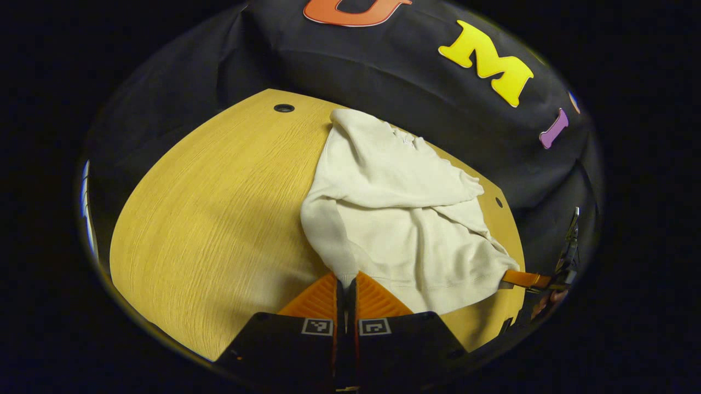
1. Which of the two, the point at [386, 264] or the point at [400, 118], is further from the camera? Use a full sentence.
As for the point at [386, 264] and the point at [400, 118], the farther away is the point at [400, 118].
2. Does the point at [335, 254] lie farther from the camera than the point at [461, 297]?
no
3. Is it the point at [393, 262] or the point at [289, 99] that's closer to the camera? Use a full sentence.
For the point at [393, 262] versus the point at [289, 99], closer to the camera is the point at [393, 262].
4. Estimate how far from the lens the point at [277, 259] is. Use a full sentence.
Measured from the camera, the point at [277, 259] is 7.0 inches away.
